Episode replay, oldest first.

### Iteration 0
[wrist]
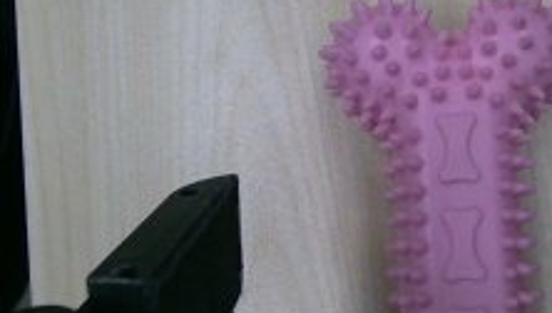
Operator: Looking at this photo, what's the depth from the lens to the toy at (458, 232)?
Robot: 110 mm
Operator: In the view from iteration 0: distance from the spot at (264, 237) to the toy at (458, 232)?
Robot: 57 mm

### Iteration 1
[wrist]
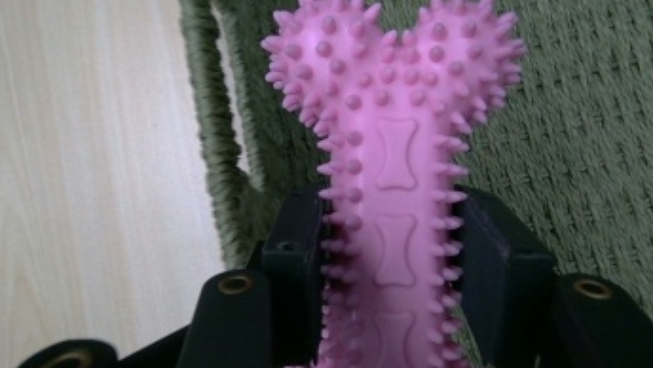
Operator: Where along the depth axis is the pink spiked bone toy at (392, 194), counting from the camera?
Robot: 74 mm
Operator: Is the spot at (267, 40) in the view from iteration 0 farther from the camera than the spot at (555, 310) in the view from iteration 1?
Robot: yes
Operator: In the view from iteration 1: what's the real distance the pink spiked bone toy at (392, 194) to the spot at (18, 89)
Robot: 296 mm

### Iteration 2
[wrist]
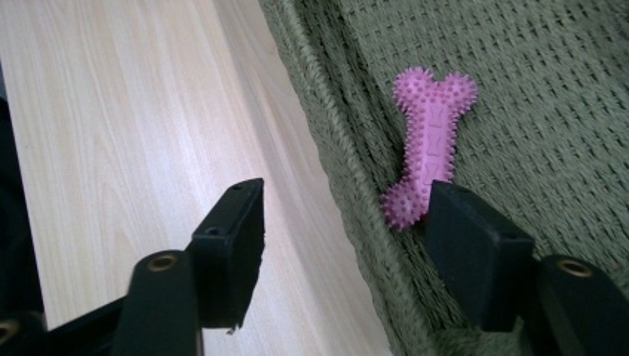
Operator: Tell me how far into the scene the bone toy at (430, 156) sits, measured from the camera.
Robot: 213 mm
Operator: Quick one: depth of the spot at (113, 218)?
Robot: 256 mm
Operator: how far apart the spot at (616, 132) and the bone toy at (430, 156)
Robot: 147 mm

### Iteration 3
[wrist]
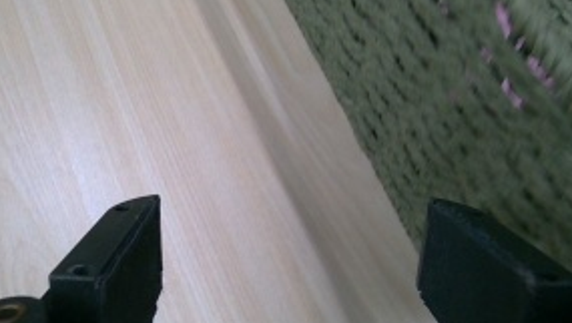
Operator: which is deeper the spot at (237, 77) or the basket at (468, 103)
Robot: the spot at (237, 77)
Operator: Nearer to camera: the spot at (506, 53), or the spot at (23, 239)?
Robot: the spot at (506, 53)
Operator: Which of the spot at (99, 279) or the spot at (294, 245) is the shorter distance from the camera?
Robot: the spot at (99, 279)
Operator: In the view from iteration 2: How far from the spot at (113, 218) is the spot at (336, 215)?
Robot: 177 mm
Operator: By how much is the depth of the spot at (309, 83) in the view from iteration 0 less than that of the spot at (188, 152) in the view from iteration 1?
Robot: 101 mm
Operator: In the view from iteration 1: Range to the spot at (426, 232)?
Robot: 74 mm
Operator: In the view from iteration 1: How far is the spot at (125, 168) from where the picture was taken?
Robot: 257 mm
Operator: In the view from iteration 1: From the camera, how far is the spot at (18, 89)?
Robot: 274 mm
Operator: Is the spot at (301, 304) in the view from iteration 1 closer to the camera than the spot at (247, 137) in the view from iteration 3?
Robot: yes
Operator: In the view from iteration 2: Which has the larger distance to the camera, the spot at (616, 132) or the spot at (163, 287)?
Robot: the spot at (616, 132)
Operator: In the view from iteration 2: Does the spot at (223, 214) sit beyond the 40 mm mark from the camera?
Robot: yes
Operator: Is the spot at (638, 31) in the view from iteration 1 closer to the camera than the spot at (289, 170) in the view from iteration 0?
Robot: no
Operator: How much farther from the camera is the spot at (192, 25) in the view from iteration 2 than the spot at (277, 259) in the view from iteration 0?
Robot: 142 mm
